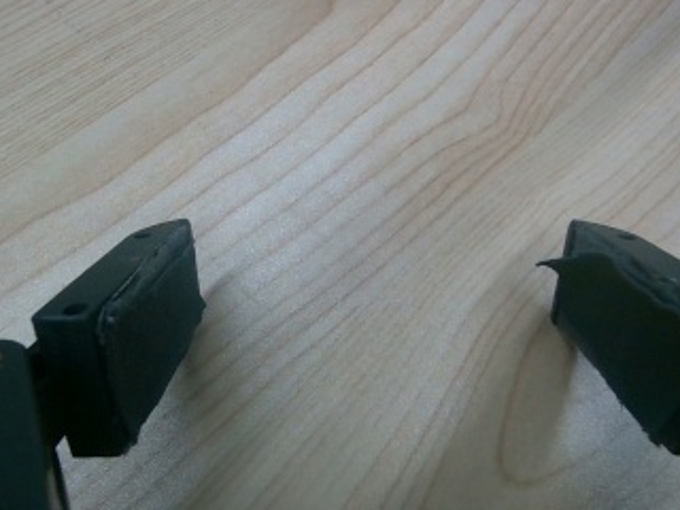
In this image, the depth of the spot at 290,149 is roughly 12cm.
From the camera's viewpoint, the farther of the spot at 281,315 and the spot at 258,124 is the spot at 258,124.
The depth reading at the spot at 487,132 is 12cm.
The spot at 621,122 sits 12cm from the camera.
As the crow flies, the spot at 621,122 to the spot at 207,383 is 13cm.
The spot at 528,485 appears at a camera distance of 9cm.
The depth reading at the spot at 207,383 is 10cm.
